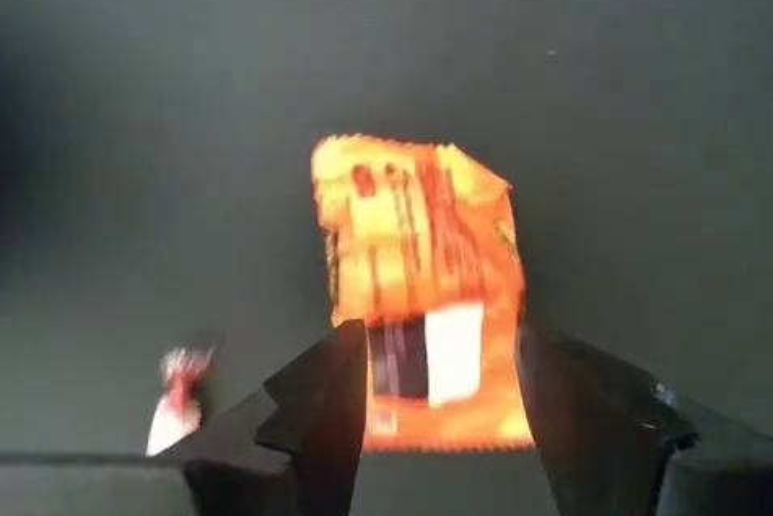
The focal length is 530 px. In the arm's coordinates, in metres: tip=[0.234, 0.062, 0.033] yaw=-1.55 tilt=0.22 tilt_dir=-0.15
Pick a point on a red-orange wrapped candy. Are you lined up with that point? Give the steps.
Red-orange wrapped candy: at (419, 272)
Where the gripper would land: (430, 325)
Offset right in the image ≈ -0.004 m
Offset up in the image ≈ 0.013 m
Image right, in the arm's axes = (cos(yaw), sin(yaw)) = (cos(-1.55), sin(-1.55)) = (0.021, -1.000)
Image up, in the arm's axes = (-sin(yaw), cos(yaw)) = (1.000, 0.021)
Move = offset right * image right + offset up * image up = -0.004 * (0.021, -1.000) + 0.013 * (1.000, 0.021) = (0.013, 0.004) m
Target = tip + move = (0.234, 0.062) + (0.013, 0.004) = (0.247, 0.066) m
Length of the move = sqrt(0.013^2 + 0.004^2) = 0.014 m
Lined up (within 0.02 m)? 0.014 < 0.02, so yes
